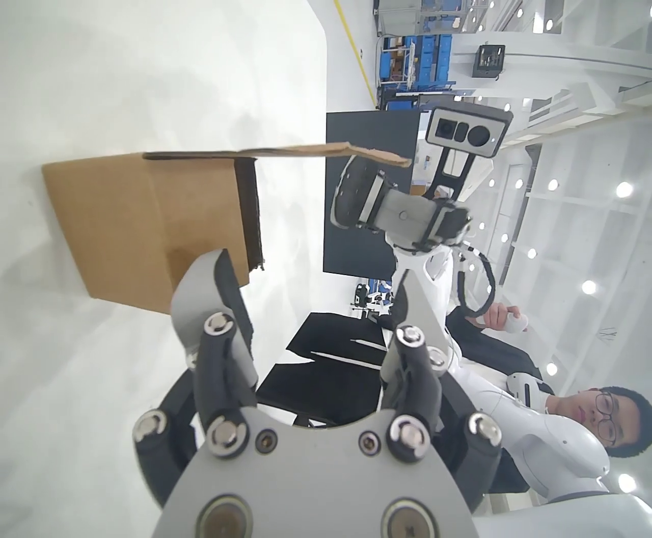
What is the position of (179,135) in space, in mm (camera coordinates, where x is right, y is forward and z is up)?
(-117, 198, 115)

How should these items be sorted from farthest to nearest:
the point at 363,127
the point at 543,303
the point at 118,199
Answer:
the point at 543,303 > the point at 363,127 > the point at 118,199

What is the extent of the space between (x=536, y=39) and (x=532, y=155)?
2591 millimetres

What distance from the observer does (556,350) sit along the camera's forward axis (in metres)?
4.949

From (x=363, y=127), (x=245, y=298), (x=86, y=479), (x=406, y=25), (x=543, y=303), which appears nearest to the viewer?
(x=86, y=479)

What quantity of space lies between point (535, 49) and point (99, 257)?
8.407 m

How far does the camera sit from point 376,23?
14.556ft

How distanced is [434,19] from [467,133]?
22.247 ft

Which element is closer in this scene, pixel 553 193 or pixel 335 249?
pixel 335 249

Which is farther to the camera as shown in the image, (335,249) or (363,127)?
(335,249)

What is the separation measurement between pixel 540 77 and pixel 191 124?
8.254 metres

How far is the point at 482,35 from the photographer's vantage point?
195.91 inches

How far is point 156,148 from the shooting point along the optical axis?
0.181 m

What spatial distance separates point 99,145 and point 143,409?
0.198 metres

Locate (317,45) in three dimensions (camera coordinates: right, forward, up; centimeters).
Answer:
(-0.2, 42.9, 42.0)

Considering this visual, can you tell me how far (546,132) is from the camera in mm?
5415

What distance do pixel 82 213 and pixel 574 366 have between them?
7205mm

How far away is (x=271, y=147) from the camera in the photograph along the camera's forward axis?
1.112 feet

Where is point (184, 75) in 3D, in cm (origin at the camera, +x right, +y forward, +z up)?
(-11.2, 19.3, 16.6)

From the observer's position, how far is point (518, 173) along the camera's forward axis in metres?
6.198

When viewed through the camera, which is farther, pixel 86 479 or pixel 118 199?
pixel 86 479

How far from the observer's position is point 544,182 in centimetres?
566.4

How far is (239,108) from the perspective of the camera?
0.264m
